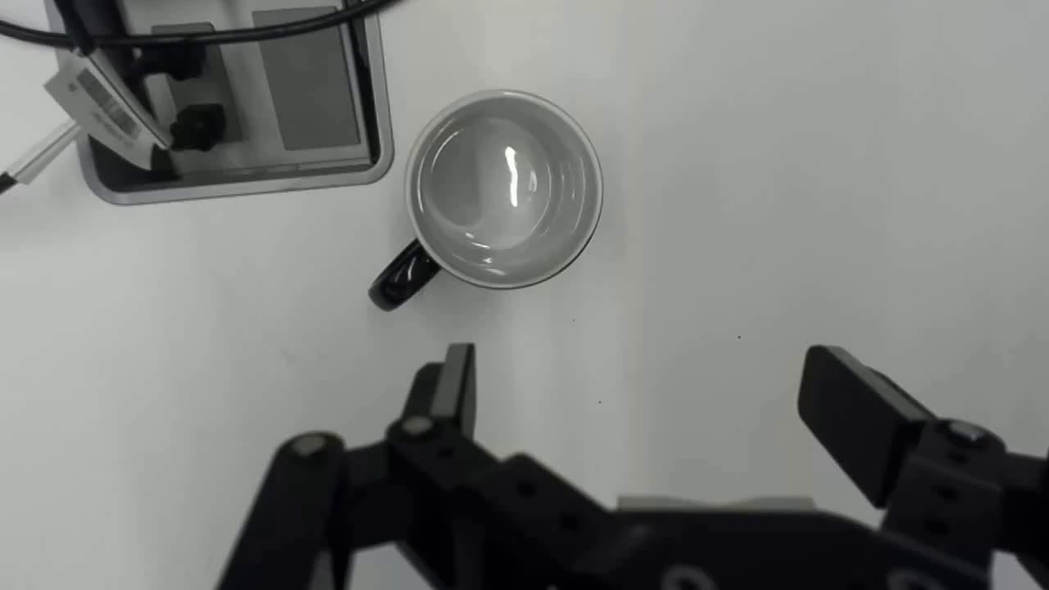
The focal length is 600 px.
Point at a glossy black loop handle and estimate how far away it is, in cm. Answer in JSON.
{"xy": [403, 276], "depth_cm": 25.8}
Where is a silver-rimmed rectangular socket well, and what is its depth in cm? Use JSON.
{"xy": [308, 98], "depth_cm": 32.7}
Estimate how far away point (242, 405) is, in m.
0.355
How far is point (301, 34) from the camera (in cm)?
31.7
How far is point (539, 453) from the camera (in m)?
0.374
